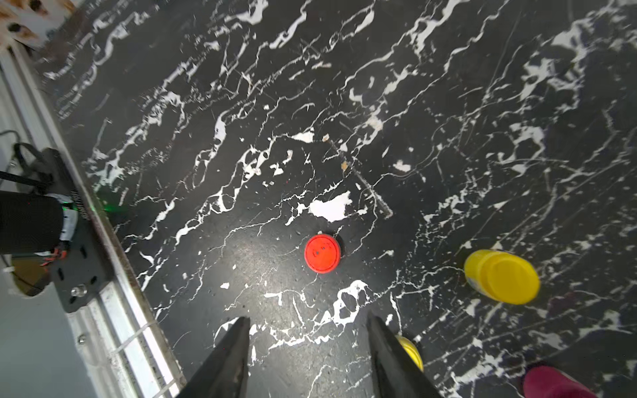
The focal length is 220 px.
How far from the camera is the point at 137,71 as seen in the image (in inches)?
11.47

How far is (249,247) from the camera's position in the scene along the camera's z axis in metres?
0.230

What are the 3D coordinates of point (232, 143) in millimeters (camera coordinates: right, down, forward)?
(-85, -60, 249)

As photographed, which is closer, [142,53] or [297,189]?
[297,189]

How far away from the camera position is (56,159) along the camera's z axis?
0.292 meters

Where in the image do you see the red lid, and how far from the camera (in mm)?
(322, 254), 203 mm

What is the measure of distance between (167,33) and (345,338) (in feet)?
1.290

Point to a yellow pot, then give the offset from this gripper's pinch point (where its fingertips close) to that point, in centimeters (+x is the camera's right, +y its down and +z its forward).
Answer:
[499,275], offset (13.2, -0.3, 5.9)

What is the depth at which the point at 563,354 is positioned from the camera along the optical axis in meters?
0.166

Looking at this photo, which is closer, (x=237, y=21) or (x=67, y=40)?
(x=237, y=21)

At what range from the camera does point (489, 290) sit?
0.157 meters

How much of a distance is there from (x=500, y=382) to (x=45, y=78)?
2.083 ft

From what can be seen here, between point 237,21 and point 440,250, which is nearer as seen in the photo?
point 440,250

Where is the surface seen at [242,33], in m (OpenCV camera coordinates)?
(-0.078, -0.184, 0.262)

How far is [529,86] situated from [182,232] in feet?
1.175

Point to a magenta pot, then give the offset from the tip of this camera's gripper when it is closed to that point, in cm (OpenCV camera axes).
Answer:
(551, 382), offset (16.8, 6.6, 6.0)

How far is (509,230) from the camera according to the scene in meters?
0.183

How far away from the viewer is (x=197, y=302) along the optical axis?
0.774ft

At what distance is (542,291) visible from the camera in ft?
0.570

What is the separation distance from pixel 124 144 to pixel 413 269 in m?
0.359
